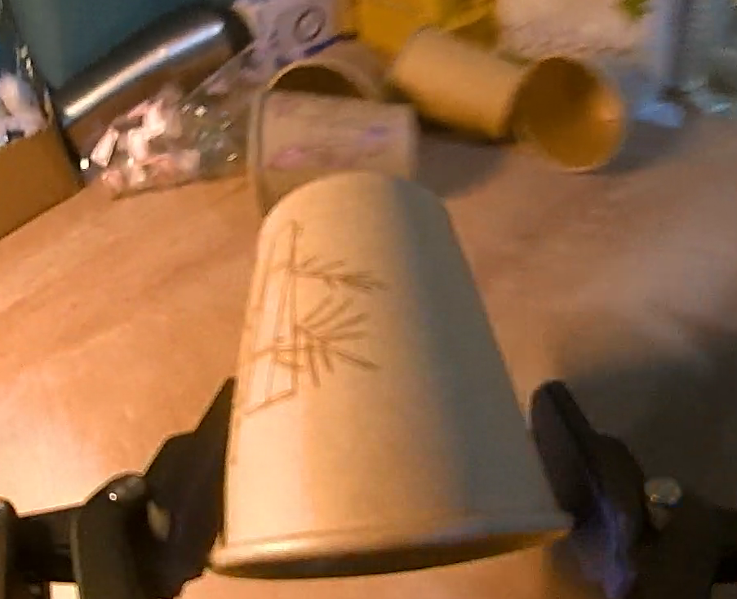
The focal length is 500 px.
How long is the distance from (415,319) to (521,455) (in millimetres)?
30

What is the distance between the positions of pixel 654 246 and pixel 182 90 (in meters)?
0.311

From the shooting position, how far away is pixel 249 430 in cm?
8.0

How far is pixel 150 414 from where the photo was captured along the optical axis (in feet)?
0.691

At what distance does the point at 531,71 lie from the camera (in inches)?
10.54

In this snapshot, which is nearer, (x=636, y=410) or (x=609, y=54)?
(x=636, y=410)

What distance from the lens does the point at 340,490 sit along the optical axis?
0.065 meters

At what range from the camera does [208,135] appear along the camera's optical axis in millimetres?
288

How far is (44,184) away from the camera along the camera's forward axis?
31.1cm

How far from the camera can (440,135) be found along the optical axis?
0.331 meters

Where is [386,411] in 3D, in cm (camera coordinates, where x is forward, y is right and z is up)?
(7.3, 0.3, -1.7)

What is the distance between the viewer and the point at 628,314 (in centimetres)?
22.1

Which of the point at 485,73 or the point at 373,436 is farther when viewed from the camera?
the point at 485,73

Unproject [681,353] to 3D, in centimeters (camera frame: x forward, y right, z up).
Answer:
(20.2, 14.7, -2.8)

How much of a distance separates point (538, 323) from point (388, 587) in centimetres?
13.5

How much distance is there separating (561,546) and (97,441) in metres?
0.202

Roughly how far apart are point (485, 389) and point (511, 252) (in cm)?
18.5

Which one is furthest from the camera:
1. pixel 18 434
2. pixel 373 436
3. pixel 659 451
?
pixel 18 434

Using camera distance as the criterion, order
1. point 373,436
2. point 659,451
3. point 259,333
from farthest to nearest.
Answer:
point 659,451 > point 259,333 > point 373,436

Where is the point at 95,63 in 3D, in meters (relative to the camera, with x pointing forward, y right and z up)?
(0.340, -0.232, 0.193)

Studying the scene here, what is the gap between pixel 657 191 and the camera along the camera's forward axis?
0.898 feet

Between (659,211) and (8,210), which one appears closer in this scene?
(659,211)
